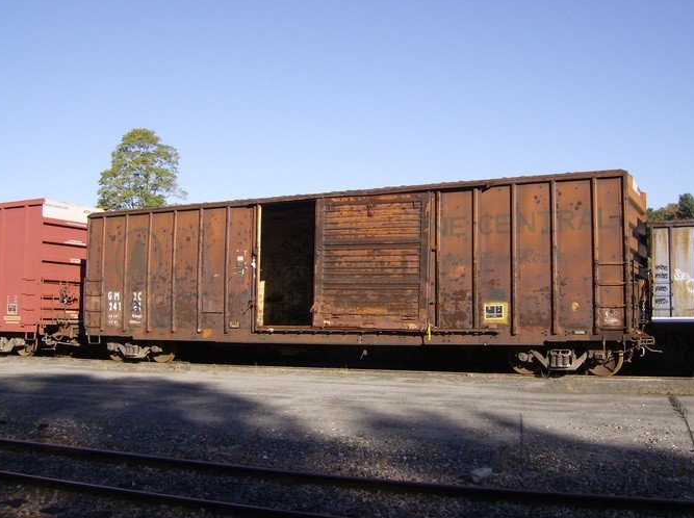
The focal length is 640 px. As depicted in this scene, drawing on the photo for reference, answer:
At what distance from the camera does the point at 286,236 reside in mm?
17783

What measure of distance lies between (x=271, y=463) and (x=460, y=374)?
6.55 meters

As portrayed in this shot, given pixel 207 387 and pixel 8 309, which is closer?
pixel 207 387

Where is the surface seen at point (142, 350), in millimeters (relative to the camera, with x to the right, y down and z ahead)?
(-5051, 2243, 15772)

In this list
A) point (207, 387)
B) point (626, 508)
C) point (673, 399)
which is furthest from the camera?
point (207, 387)

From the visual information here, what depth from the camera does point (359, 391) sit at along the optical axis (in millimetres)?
10634

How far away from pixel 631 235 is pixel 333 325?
19.4 feet

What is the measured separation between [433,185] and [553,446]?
6.59 m

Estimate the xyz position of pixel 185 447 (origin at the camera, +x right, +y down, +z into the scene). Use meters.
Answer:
(-1.89, 2.21, 7.49)

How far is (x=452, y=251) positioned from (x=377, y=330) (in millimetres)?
2150

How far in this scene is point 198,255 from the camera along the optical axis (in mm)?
14719

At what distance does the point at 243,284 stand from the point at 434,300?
4317 millimetres

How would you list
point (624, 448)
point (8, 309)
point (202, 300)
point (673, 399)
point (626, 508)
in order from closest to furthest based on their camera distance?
1. point (626, 508)
2. point (624, 448)
3. point (673, 399)
4. point (202, 300)
5. point (8, 309)

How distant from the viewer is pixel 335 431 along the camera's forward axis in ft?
26.0

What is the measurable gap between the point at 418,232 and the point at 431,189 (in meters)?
0.88

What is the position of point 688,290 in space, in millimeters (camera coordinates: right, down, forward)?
(8180, 760, 15304)

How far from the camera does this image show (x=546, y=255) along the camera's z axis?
38.4 ft

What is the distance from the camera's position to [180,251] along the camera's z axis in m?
15.0

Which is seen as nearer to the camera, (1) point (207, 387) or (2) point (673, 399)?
(2) point (673, 399)

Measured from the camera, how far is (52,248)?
17.5 meters

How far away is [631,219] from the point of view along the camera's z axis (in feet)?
38.3

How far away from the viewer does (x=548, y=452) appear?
6812mm

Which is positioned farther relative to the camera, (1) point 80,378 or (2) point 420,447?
(1) point 80,378
